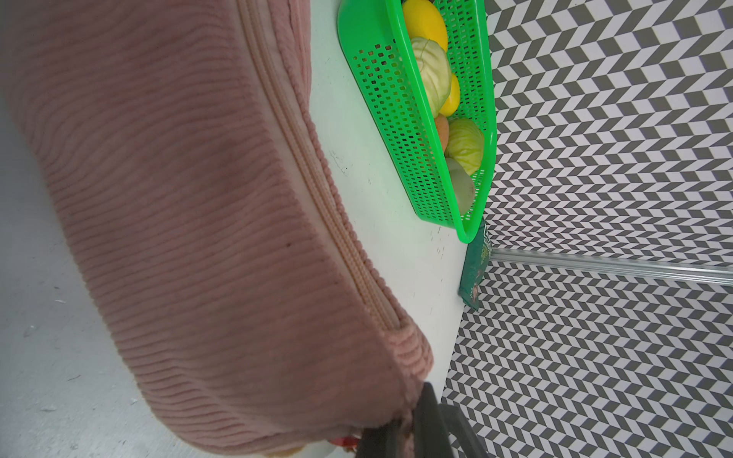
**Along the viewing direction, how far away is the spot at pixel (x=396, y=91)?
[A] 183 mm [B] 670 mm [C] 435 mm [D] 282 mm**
[D] 282 mm

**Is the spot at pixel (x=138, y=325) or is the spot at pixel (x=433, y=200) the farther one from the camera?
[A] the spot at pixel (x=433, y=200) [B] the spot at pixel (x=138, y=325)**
[A] the spot at pixel (x=433, y=200)

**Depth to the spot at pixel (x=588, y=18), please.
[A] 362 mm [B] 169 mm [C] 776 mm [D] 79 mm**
[A] 362 mm

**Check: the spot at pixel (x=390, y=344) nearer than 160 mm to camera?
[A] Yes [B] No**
[A] Yes

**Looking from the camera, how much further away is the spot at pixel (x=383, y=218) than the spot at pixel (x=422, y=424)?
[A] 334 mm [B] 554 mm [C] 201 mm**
[A] 334 mm

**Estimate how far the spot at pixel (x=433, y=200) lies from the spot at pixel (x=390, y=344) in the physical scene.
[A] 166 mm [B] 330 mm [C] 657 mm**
[B] 330 mm

